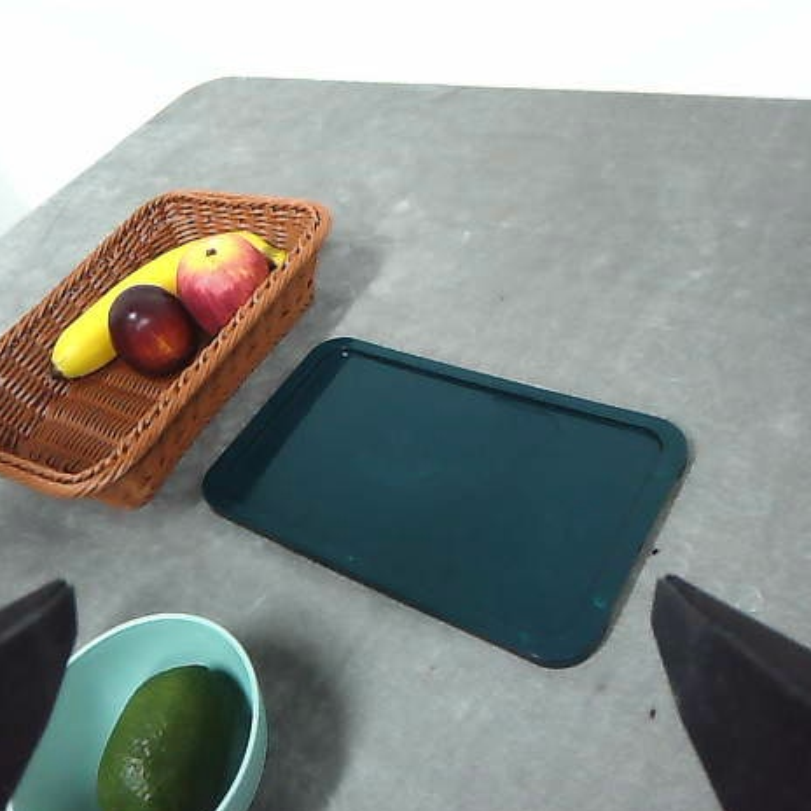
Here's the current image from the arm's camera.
**Question:** From fingertips to the teal bowl at (56, 792), what's the distance? Give it in mm. Roughly is fine. Spell it out.
**Answer:** three hundred thirty millimetres

**Question:** How far would the fingers have to move in a straight line to touch the tray at (492, 502)? Give it in mm. Roughly is fine. Spell it out.
**Answer:** three hundred forty millimetres

